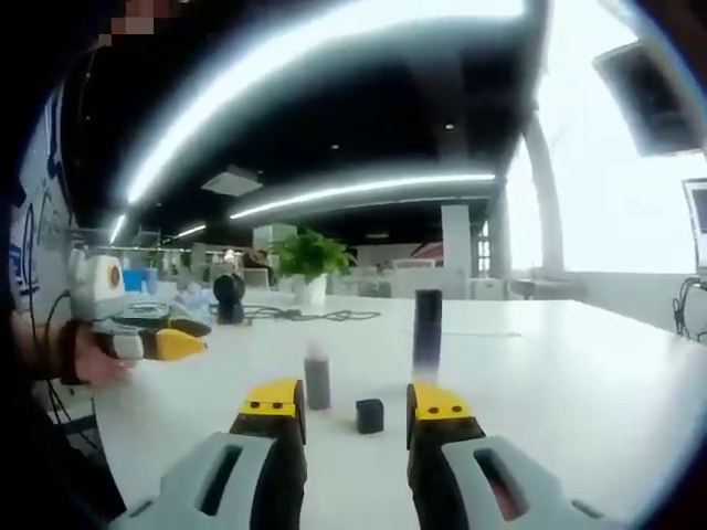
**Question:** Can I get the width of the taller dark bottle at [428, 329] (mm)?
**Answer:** 31 mm.

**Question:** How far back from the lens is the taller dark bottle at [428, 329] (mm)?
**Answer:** 249 mm.

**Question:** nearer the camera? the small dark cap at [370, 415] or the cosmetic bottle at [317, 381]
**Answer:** The small dark cap.

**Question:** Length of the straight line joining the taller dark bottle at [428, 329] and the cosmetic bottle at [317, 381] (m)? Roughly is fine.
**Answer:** 0.13 m.

